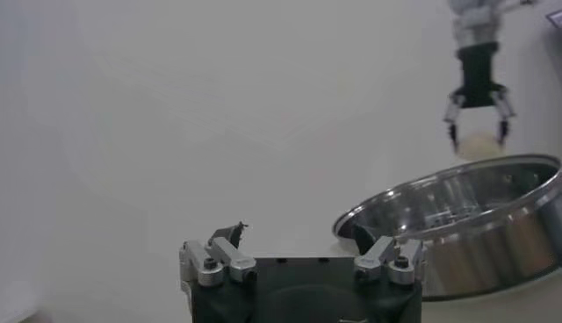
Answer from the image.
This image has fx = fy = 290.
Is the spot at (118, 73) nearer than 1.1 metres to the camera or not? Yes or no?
yes
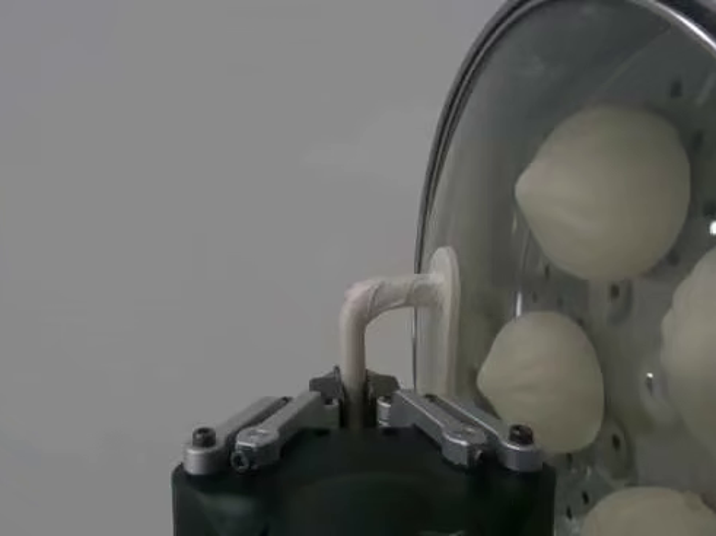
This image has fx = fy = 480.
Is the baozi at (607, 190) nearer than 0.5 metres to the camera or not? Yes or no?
yes
